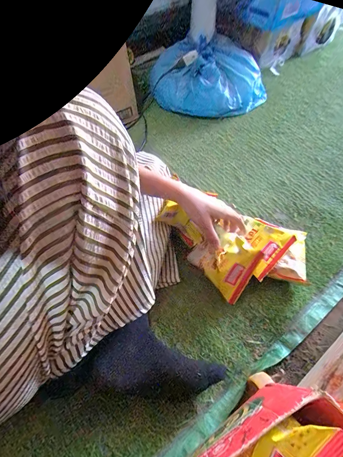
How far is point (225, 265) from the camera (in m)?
0.467
